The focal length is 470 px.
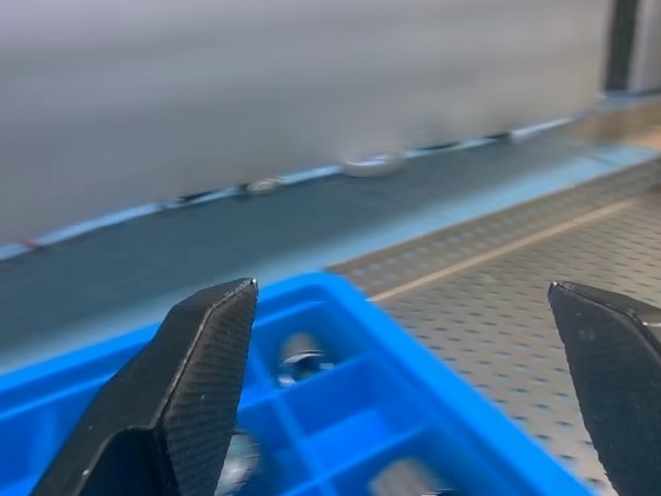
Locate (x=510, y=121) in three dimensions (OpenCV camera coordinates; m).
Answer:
(0.298, -0.209, 0.758)

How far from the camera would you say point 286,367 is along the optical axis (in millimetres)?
257

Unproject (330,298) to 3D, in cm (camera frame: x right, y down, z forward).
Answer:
(0.1, 3.0, 27.7)

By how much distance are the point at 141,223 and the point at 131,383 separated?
0.573m

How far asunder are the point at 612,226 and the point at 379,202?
9.75 inches

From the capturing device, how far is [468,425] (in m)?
0.174

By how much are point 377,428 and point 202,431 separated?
179mm

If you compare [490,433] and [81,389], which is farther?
[81,389]

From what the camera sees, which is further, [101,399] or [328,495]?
[328,495]

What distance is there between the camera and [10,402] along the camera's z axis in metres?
0.233

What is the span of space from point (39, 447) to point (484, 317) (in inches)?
10.73

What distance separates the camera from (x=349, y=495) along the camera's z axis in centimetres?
18.2

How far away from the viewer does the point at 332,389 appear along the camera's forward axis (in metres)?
0.233

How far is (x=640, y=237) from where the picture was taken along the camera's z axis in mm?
401

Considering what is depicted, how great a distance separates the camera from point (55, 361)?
0.810 feet

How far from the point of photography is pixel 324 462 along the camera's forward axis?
221 millimetres

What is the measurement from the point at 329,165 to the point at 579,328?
24.06 inches

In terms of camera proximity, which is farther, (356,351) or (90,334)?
(90,334)

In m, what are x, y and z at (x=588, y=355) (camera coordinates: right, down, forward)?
(0.049, 0.020, 0.087)

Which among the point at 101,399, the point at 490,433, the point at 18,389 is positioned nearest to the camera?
the point at 101,399

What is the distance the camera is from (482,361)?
0.284 metres

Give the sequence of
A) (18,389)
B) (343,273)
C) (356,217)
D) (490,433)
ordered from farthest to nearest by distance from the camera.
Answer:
(356,217) → (343,273) → (18,389) → (490,433)

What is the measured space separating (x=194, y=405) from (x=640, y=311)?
74 mm
